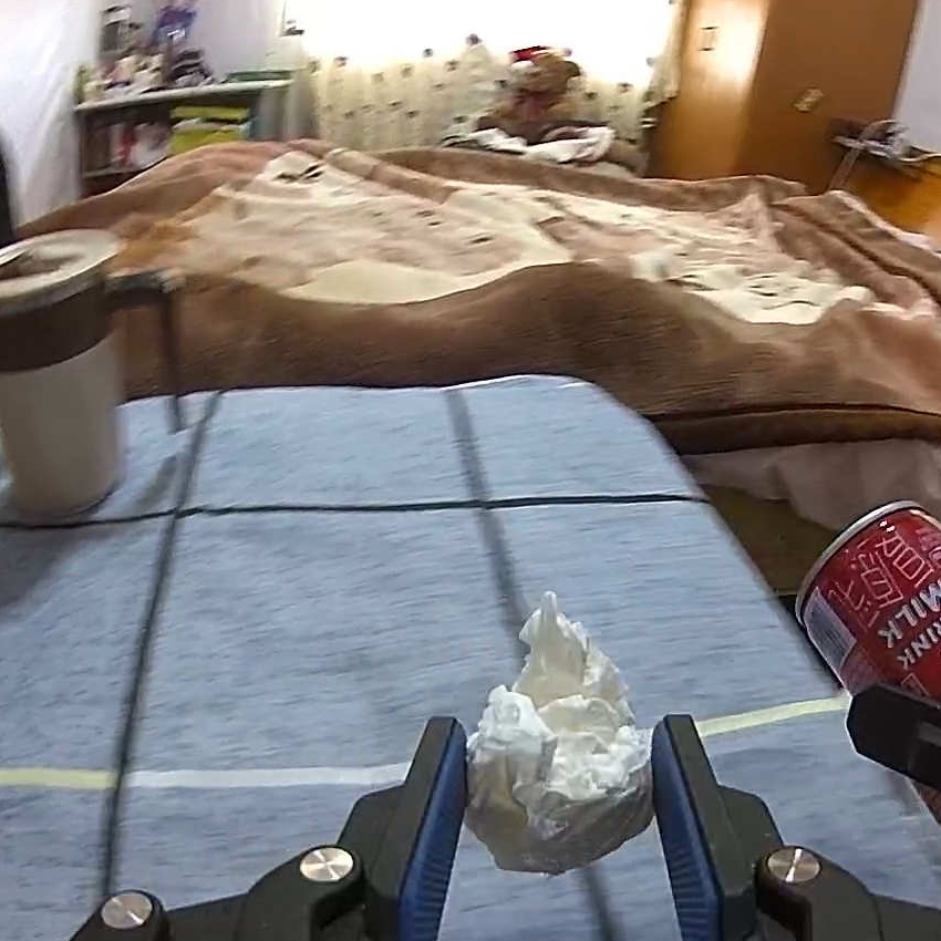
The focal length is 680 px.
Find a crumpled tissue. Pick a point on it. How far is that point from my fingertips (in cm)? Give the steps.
Where the fingertips would meet: at (553, 738), depth: about 13.1 cm
Crumpled tissue: at (556, 784), depth: about 10.2 cm
Ahead = object depth - fingertip depth = 10.2 - 13.1 = -2.9 cm
Right of the fingertips: about 0.0 cm
Down from the fingertips: about 0.0 cm
Straight-line distance = sqrt(ahead^2 + right^2 + down^2) = sqrt((-2.9)^2 + 0.0^2 + 0.0^2) = 2.9 cm
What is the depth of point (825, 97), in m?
1.661
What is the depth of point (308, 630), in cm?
27.2
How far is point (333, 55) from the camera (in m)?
1.933
